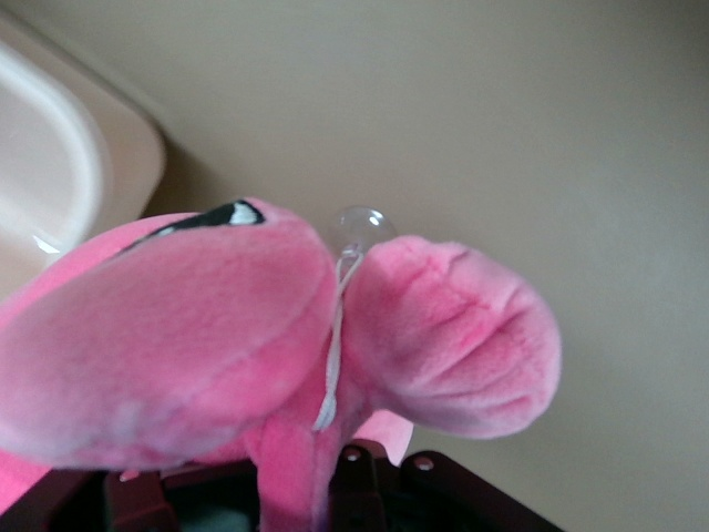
Input: Please report the distance between the lens and the spot at (548, 380). I need it in mm. Leave out the unit.
Output: 119
Input: what is distance of the spot at (181, 362) to the camera
I need it in mm. Leave out the unit.
Output: 99
Input: Work out how far the spot at (119, 334) is from the camera's viewpoint. I need it in mm. Leave out the unit.
Output: 99
Input: Depth reading at the spot at (259, 51)? I need it in mm. Leave out the unit.
Output: 368
Input: Could you check if the spot at (423, 211) is closer to the camera than 700 mm? (yes/no)
Output: Yes
Input: I need to know if the spot at (343, 23) is closer than 200 mm to the camera. (yes/no)
Output: No
Input: Say how far the spot at (548, 380) is from the spot at (343, 23). I need it in mm. Leave out the unit.
Output: 341
